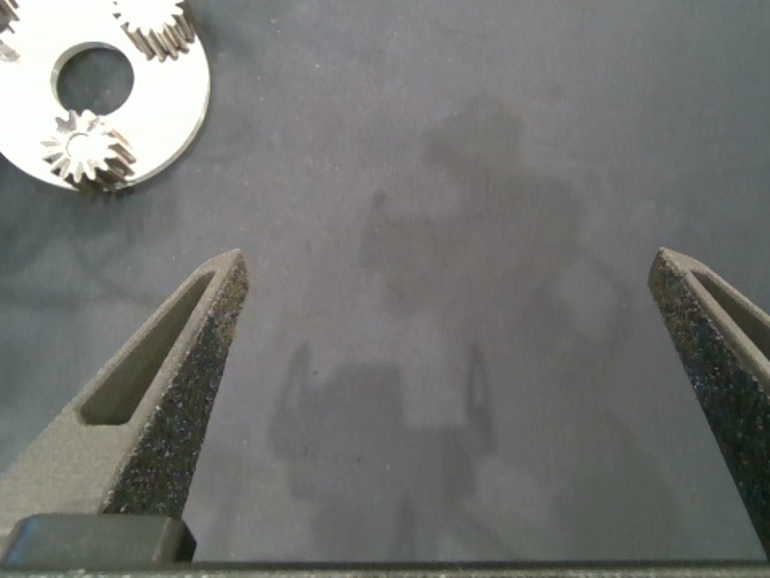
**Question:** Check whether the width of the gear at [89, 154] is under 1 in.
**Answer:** no

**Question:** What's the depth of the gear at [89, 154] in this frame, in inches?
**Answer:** about 11.8 in

